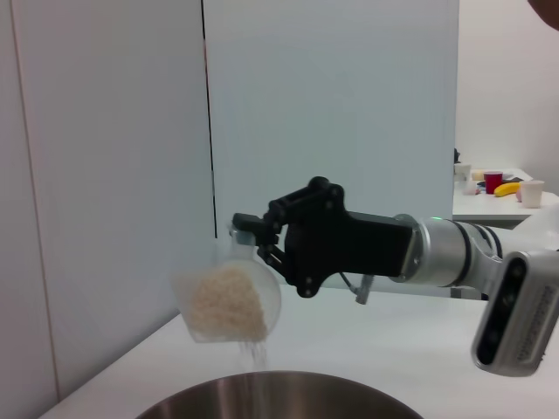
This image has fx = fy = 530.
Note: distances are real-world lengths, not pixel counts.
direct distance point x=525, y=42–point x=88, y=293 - 2.407 m
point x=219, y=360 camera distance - 0.662 m
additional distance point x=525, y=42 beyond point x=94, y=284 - 1.781 m
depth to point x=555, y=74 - 2.411 m
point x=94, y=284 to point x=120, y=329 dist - 0.084 m
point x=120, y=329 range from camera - 0.696 m
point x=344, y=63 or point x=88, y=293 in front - point x=88, y=293
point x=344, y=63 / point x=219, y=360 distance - 0.488 m
